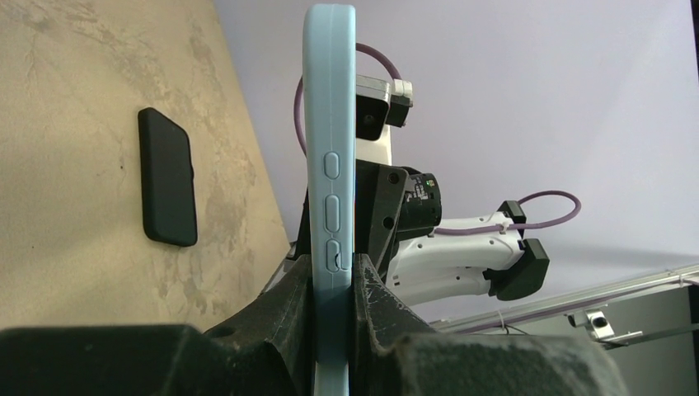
Operator: So how far away from us is the spot at [124, 123] in this picture?
Robot: about 351 mm
Operator: Depth check: is the spot at [598, 122] in front of the spot at [96, 178] from the camera's point of view?
Robot: nope
Operator: What is the distance between the camera and the spot at [537, 273]?
Robot: about 440 mm
Operator: Report the depth value at the spot at [178, 185].
Robot: about 398 mm
Operator: The spot at [645, 185] is how far from the camera?
Robot: about 766 mm
